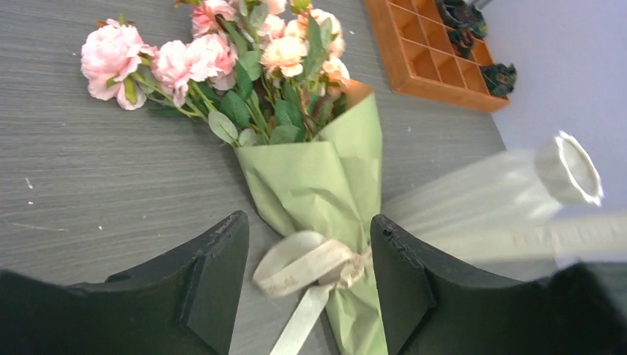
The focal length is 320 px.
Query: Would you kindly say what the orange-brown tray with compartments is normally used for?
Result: It is normally used for keeping small items sorted and separate.
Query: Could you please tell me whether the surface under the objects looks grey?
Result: Yes, the surface looks grey.
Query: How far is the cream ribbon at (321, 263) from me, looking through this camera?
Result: 29.5 centimeters
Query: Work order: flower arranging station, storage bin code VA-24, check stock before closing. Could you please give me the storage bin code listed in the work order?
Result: The storage bin code is VA-24.
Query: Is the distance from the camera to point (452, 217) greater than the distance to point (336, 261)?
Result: yes
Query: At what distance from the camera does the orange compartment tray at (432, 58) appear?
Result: 62.0 centimeters
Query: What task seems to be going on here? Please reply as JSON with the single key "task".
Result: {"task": "wrapping and tying a bouquet of flowers"}
